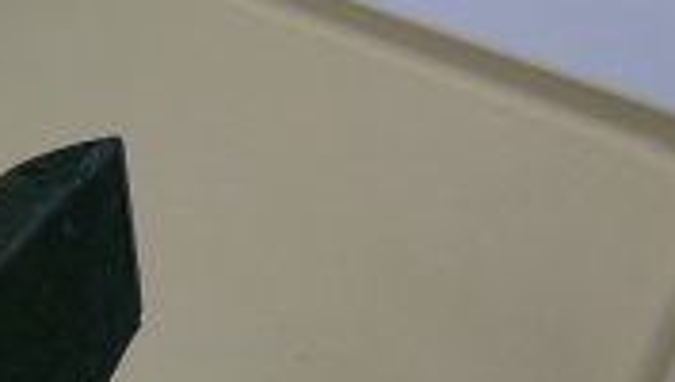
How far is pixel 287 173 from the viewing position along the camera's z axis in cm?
23.3

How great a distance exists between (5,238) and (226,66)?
20.5cm

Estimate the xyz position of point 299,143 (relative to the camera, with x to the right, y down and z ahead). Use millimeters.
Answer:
(-10, -14, 243)

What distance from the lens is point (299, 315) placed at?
0.646 feet

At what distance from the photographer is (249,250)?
8.36 inches

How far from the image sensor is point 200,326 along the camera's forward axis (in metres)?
0.195

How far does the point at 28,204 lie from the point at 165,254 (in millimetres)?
135

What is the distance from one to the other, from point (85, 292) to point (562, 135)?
18.6 centimetres

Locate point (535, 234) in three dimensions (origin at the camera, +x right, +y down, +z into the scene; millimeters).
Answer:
(52, 11, 213)

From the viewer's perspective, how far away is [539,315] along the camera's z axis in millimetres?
194

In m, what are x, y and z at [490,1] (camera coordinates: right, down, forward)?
(0.058, -0.072, 0.308)

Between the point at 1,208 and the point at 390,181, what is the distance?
6.26 inches

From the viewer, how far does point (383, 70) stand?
27.0 cm

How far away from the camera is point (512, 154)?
0.237m

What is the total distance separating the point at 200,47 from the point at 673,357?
0.180 m

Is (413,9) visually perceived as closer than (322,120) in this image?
No

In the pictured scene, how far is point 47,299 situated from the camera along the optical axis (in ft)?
0.250

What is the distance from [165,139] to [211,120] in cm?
1.5

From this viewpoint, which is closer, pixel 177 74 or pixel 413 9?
pixel 177 74

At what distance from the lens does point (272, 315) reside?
19.7 cm
